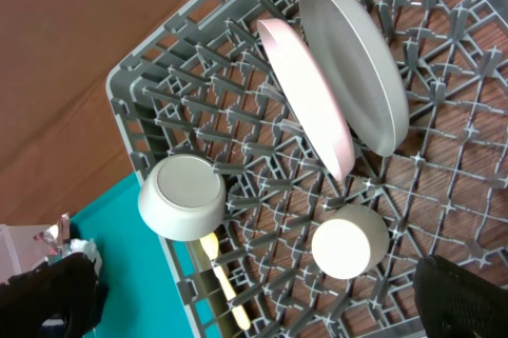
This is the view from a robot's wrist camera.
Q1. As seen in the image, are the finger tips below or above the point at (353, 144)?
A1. Below

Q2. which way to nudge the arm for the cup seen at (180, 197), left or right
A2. Left

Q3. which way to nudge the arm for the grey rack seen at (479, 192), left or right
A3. Right

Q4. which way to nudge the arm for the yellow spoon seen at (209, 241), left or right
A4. Left

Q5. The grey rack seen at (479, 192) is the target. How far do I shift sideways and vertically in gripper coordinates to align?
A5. 24.3cm to the right; 12.7cm down

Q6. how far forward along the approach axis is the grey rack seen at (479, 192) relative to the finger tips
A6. 24.5cm

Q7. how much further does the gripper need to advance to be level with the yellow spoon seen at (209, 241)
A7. 30.2cm

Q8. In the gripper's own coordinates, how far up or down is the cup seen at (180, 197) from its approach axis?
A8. 15.9cm down

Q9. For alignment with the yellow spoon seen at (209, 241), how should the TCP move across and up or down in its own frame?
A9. 6.4cm to the left; 24.4cm down

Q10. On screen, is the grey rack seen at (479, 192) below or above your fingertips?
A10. Above

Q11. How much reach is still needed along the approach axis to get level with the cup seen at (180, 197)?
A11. 28.2cm

